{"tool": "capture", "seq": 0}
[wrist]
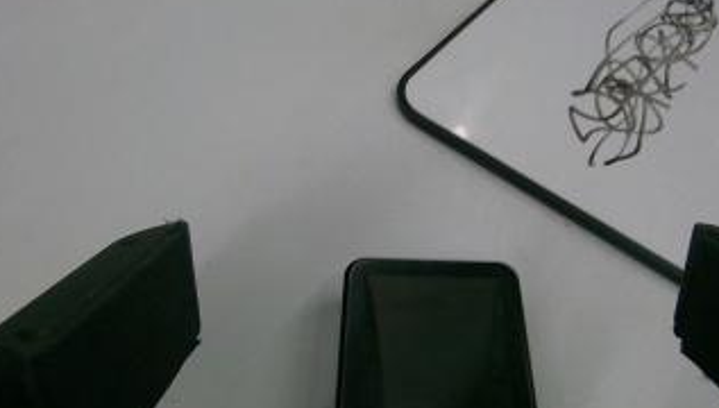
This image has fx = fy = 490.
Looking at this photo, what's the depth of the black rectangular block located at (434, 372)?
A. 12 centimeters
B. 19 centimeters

A

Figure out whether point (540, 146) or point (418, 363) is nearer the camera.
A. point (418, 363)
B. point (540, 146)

A

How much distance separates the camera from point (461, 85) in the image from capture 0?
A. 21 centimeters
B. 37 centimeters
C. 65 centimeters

A

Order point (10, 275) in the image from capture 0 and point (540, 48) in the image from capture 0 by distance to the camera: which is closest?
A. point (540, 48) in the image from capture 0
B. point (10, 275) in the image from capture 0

B

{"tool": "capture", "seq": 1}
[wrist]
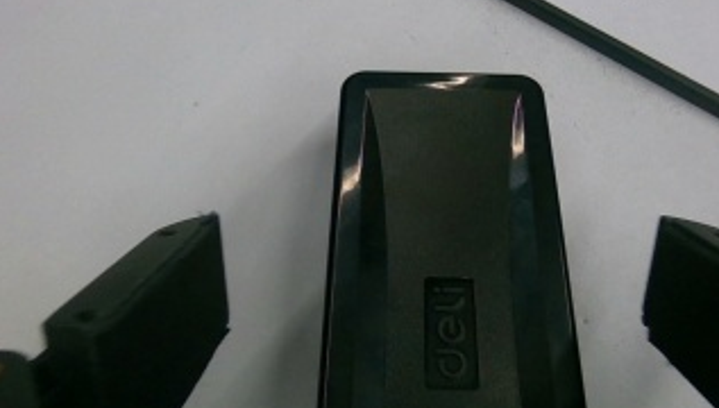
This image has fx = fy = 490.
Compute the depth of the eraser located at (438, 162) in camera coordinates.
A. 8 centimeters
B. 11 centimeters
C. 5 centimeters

B

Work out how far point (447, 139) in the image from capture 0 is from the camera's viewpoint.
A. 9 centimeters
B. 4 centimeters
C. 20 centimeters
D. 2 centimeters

C

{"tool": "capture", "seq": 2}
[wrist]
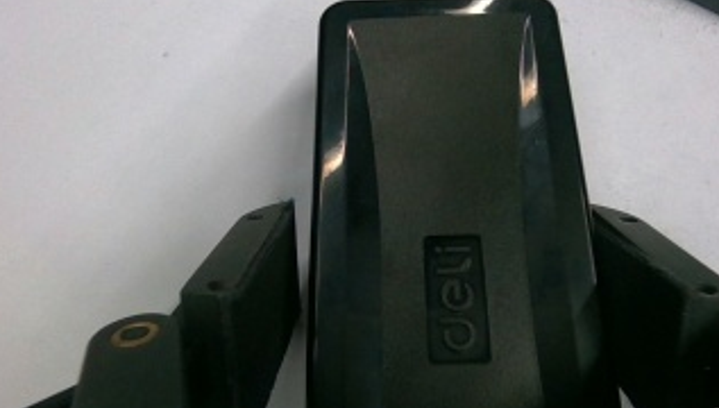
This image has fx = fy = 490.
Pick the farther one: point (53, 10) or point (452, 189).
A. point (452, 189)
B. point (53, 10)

B

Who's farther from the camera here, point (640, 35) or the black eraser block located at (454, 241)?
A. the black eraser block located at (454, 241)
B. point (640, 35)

B

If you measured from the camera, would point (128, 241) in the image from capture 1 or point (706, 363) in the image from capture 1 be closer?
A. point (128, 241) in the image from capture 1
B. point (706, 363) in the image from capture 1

B

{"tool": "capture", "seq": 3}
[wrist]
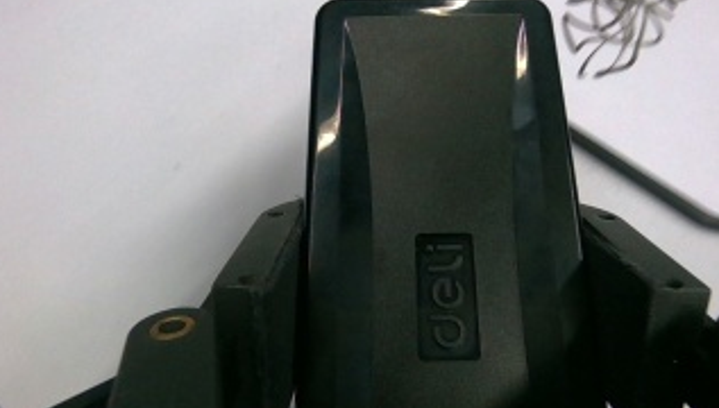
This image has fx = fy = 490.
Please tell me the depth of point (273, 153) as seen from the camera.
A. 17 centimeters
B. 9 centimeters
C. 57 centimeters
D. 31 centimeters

A

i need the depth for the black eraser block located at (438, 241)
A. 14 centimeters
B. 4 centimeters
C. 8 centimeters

C

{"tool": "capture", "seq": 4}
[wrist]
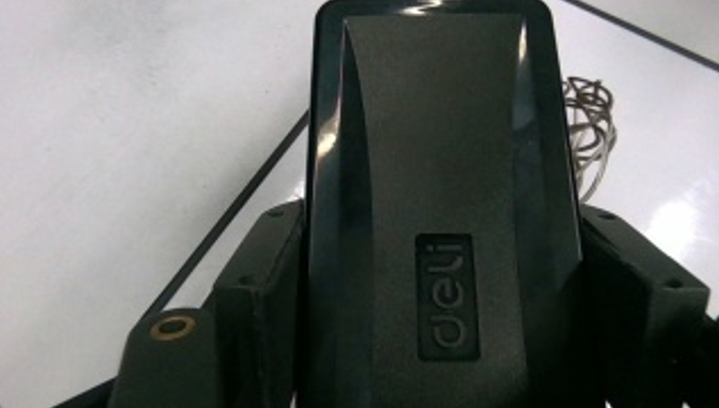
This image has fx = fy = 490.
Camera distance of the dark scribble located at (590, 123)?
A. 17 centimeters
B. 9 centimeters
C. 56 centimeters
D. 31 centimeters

A

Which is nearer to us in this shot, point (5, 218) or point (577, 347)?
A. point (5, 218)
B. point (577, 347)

B

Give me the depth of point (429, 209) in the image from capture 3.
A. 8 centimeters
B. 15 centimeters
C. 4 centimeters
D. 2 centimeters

A

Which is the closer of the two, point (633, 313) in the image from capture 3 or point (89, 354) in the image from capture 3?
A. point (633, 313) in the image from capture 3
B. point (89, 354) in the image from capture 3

A

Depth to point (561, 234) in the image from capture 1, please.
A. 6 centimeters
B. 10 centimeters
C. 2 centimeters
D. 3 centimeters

B

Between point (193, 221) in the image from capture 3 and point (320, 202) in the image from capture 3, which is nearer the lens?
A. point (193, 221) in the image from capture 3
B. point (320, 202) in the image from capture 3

B

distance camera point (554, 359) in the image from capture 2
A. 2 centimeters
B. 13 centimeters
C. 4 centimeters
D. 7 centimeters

D

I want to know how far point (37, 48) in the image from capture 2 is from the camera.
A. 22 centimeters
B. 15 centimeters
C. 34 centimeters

B

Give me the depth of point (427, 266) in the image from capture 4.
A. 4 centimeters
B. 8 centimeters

B

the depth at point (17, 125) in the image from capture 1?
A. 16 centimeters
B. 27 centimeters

A

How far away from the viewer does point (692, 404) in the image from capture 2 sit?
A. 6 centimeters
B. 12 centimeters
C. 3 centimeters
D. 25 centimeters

A

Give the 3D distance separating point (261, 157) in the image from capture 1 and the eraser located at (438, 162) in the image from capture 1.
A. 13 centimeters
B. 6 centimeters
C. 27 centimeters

B

